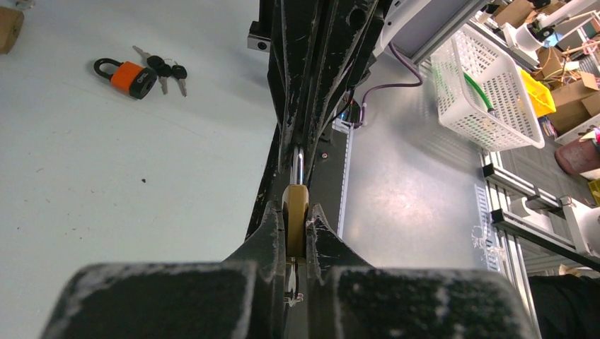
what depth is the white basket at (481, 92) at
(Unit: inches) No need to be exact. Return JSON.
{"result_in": 34}
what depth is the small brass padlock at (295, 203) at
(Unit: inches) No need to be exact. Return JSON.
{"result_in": 5}
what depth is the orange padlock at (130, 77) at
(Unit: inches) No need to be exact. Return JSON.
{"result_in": 16}
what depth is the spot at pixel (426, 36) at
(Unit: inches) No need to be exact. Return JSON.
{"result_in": 30}
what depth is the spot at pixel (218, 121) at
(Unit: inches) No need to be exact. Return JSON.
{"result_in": 18}
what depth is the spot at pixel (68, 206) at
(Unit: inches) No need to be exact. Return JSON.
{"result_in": 13}
